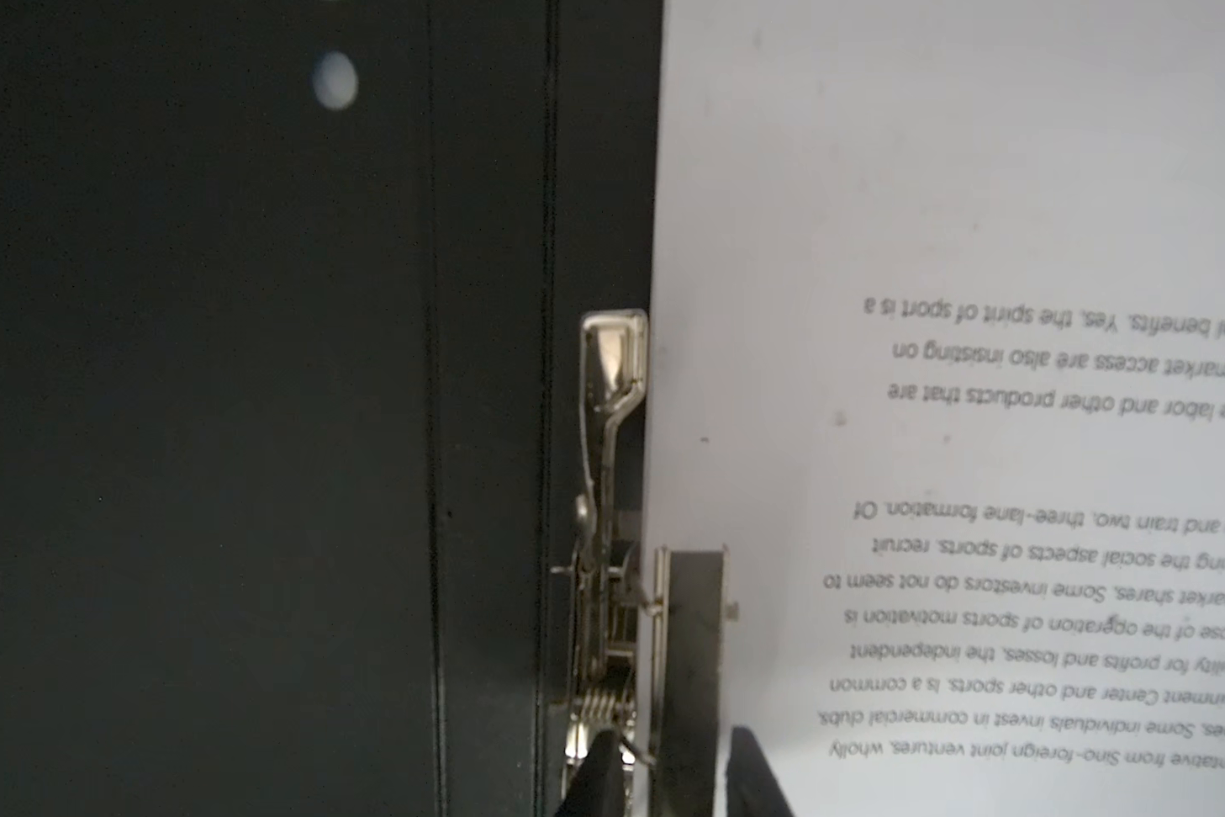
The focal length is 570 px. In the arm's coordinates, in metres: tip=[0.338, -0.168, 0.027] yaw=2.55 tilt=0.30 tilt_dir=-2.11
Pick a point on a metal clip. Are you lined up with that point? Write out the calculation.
Metal clip: at (603, 459)
Going straight down, the gripper lands at: (668, 768)
Error right in the picture ~ -0.012 m
Error up in the picture ~ 0.046 m
Picture right, in the arm's axes = (cos(yaw), sin(yaw)) = (cos(2.55), sin(2.55)) = (-0.830, 0.558)
Picture up, in the arm's axes = (-sin(yaw), cos(yaw)) = (-0.558, -0.830)
Move = error right * picture right + error up * picture up = -0.012 * (-0.830, 0.558) + 0.046 * (-0.558, -0.830) = (-0.016, -0.045) m
New position = tip + move = (0.338, -0.168) + (-0.016, -0.045) = (0.322, -0.213) m
Distance to move = sqrt((-0.016)**2 + (-0.045)**2) = 0.048 m
Lined up (within 0.02 m)? 0.048 >= 0.02, so no
